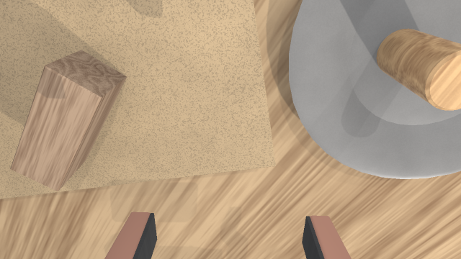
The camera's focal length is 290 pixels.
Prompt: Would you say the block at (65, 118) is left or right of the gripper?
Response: left

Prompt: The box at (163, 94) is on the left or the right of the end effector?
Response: left

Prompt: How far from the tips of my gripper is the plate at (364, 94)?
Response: approx. 13 centimeters

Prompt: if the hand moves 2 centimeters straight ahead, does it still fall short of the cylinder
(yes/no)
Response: yes

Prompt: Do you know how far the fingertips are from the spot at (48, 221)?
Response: approx. 24 centimeters

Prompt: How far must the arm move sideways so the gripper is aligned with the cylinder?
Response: right: 9 centimeters

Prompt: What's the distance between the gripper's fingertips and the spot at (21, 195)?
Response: approx. 18 centimeters

